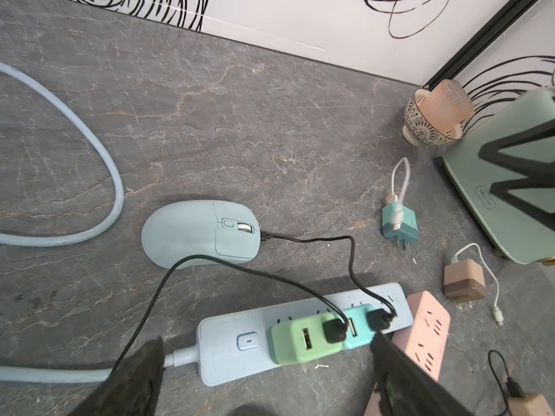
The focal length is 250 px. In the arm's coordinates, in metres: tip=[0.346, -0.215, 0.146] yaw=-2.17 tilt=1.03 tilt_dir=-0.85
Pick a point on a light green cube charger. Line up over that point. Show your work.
Light green cube charger: at (297, 340)
Where the gripper would land: (207, 354)
Offset right in the image ≈ 0.052 m
Offset up in the image ≈ 0.008 m
Image right, in the arm's axes = (cos(yaw), sin(yaw)) = (cos(-2.17), sin(-2.17)) = (-0.564, -0.826)
Image up, in the arm's axes = (-sin(yaw), cos(yaw)) = (0.826, -0.564)
Move = offset right × image right + offset up × image up = 0.052 × (-0.564, -0.826) + 0.008 × (0.826, -0.564) = (-0.023, -0.047) m
Goal = tip + move = (0.346, -0.215) + (-0.023, -0.047) = (0.323, -0.262) m
Distance to move = √((-0.023)² + (-0.047)²) = 0.052 m
Lined up already (within 0.02 m)? 0.052 ≥ 0.02, so no
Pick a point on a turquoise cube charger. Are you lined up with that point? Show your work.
Turquoise cube charger: at (354, 331)
Where the gripper would land: (207, 354)
Offset right in the image ≈ 0.101 m
Offset up in the image ≈ 0.015 m
Image right, in the arm's axes = (cos(yaw), sin(yaw)) = (cos(-2.17), sin(-2.17)) = (-0.564, -0.826)
Image up, in the arm's axes = (-sin(yaw), cos(yaw)) = (0.826, -0.564)
Move = offset right × image right + offset up × image up = 0.101 × (-0.564, -0.826) + 0.015 × (0.826, -0.564) = (-0.045, -0.092) m
Goal = tip + move = (0.346, -0.215) + (-0.045, -0.092) = (0.301, -0.307) m
Distance to move = √((-0.045)² + (-0.092)²) = 0.102 m
Lined up (within 0.02 m)? 0.102 ≥ 0.02, so no
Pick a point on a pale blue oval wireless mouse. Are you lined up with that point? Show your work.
Pale blue oval wireless mouse: at (196, 233)
Where the gripper would land: (207, 354)
Offset right in the image ≈ -0.021 m
Offset up in the image ≈ 0.086 m
Image right, in the arm's axes = (cos(yaw), sin(yaw)) = (cos(-2.17), sin(-2.17)) = (-0.564, -0.826)
Image up, in the arm's axes = (-sin(yaw), cos(yaw)) = (0.826, -0.564)
Move = offset right × image right + offset up × image up = -0.021 × (-0.564, -0.826) + 0.086 × (0.826, -0.564) = (0.083, -0.031) m
Goal = tip + move = (0.346, -0.215) + (0.083, -0.031) = (0.429, -0.246) m
Distance to move = √(0.083² + (-0.031)²) = 0.089 m
Lined up (within 0.02 m)? 0.089 ≥ 0.02, so no
